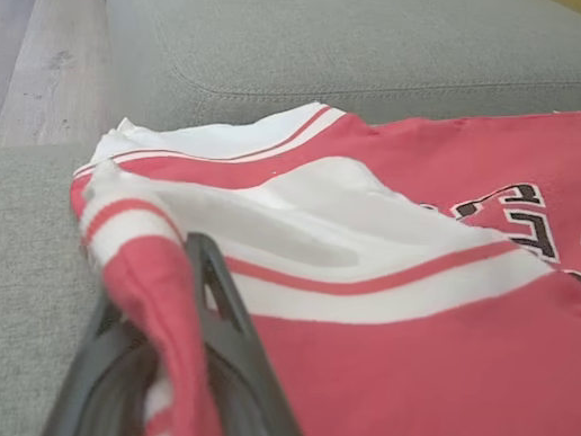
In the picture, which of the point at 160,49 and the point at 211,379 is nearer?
the point at 211,379

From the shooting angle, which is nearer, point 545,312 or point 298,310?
point 298,310

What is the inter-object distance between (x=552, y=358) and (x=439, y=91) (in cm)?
41.3

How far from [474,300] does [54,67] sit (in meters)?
1.373

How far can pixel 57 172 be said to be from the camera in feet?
0.887

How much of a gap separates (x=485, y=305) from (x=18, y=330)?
0.481 feet

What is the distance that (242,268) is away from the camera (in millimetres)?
163

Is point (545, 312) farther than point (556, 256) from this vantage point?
No

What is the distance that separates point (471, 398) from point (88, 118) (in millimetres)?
1100

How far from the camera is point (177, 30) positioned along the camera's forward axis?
57.6 centimetres

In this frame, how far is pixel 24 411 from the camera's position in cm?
15.0

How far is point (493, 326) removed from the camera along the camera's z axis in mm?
167

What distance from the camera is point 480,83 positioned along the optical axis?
0.553 meters

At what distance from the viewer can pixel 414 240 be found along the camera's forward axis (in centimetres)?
18.6

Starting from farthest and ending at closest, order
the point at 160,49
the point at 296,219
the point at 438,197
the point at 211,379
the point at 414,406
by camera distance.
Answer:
the point at 160,49 → the point at 438,197 → the point at 296,219 → the point at 414,406 → the point at 211,379

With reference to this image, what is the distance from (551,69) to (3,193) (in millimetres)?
527

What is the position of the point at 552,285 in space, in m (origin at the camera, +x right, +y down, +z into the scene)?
(0.078, 0.021, 0.188)

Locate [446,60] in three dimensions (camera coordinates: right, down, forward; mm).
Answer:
(144, -149, 557)

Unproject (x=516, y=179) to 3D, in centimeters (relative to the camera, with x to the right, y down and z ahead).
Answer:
(10.5, -1.8, 28.8)

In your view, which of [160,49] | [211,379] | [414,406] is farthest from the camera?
[160,49]

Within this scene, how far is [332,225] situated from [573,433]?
3.32 inches

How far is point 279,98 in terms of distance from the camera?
0.492m

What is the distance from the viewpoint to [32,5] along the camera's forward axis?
5.583 feet
